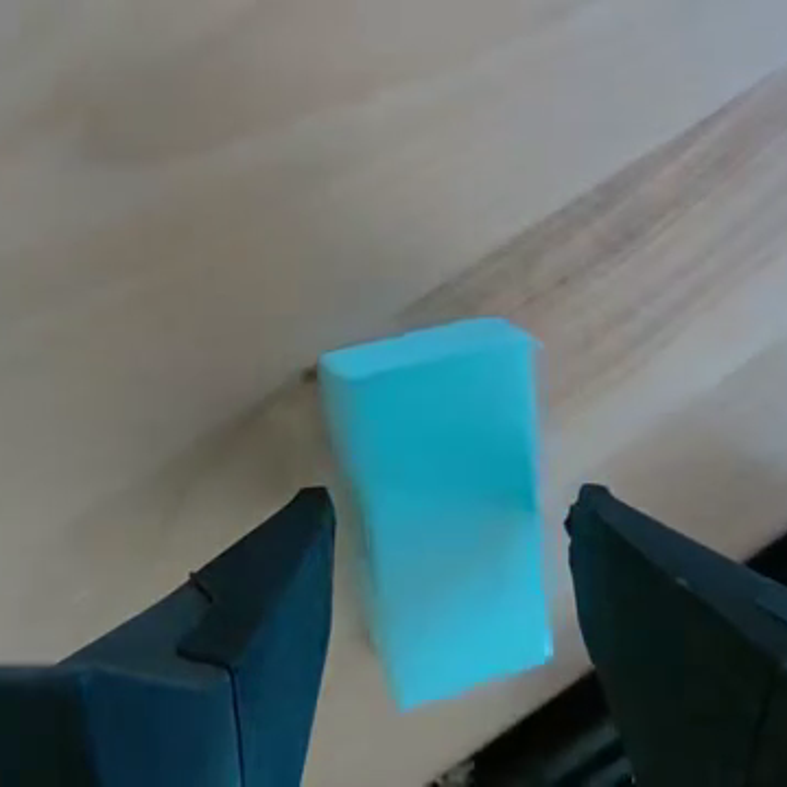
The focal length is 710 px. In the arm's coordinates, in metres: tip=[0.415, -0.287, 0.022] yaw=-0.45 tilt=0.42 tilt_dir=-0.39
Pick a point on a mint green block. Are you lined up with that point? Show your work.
Mint green block: pixel (433, 503)
Where the gripper would land: (439, 523)
Offset right in the picture ~ 0.000 m
Offset up in the picture ~ 0.003 m
Picture right, in the arm's axes = (cos(yaw), sin(yaw)) = (cos(-0.45), sin(-0.45)) = (0.900, -0.435)
Picture up, in the arm's axes = (-sin(yaw), cos(yaw)) = (0.435, 0.900)
Move = offset right * picture right + offset up * picture up = 0.000 * (0.900, -0.435) + 0.003 * (0.435, 0.900) = (0.001, 0.003) m
New position = tip + move = (0.415, -0.287) + (0.001, 0.003) = (0.416, -0.284) m
Distance to move = sqrt(0.001**2 + 0.003**2) = 0.003 m
Lined up (within 0.02 m)? 0.003 < 0.02, so yes
